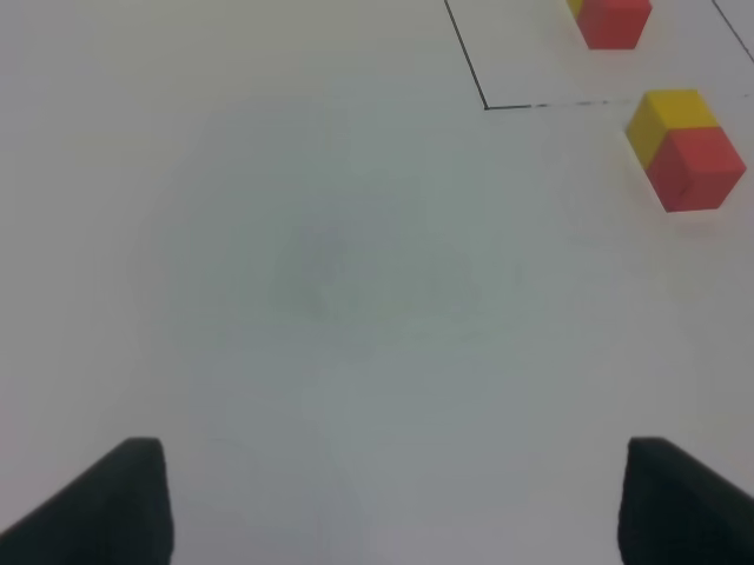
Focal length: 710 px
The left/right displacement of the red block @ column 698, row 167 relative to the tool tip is 7.8 inches to the right.
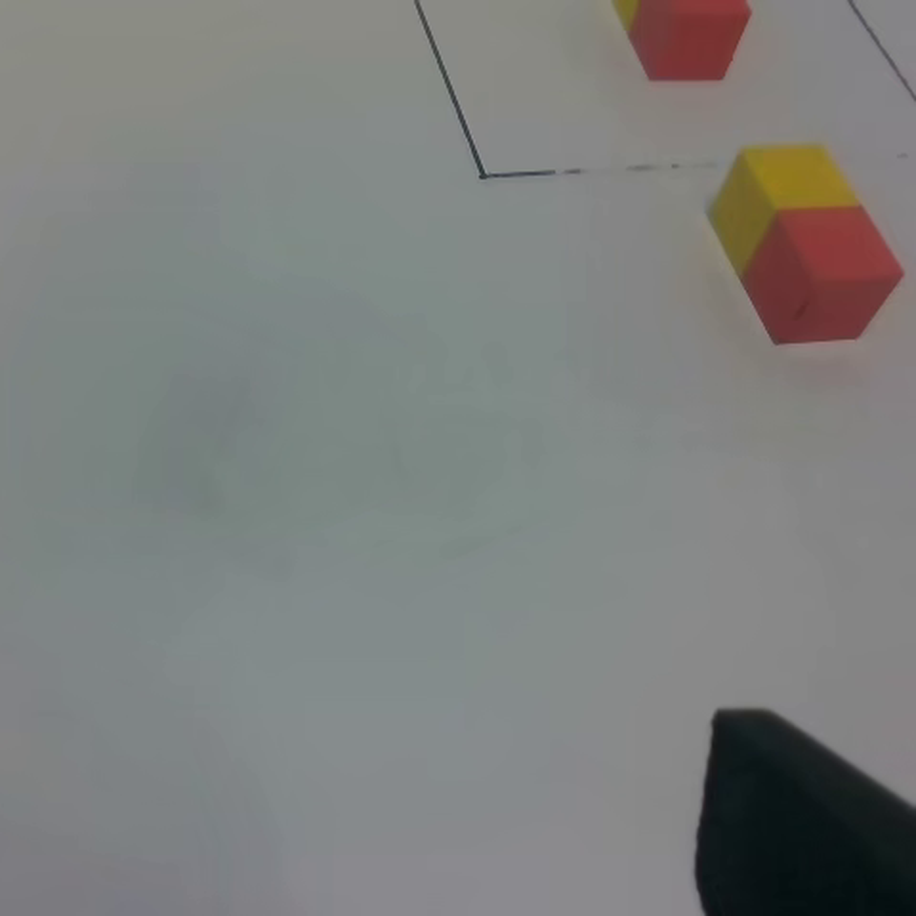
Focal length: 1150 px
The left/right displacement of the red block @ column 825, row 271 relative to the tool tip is 7.9 inches to the right.
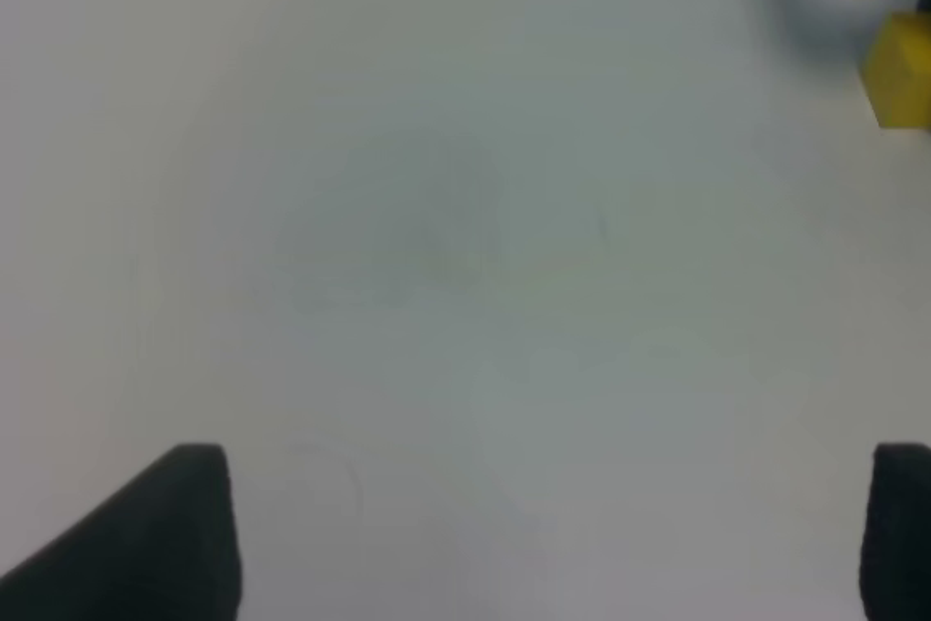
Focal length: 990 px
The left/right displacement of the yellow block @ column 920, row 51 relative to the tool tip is 6.9 inches to the right.
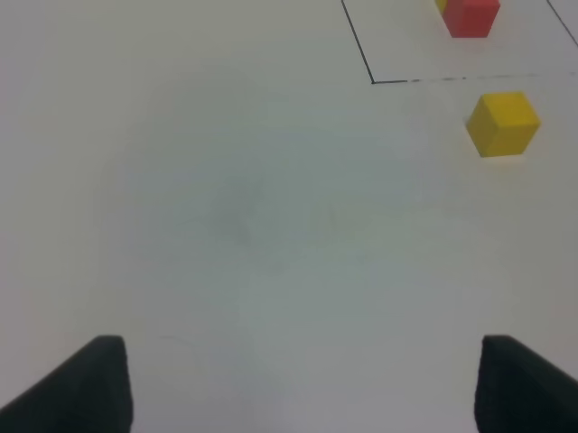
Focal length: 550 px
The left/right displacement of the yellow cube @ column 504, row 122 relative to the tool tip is 6.9 inches to the right.
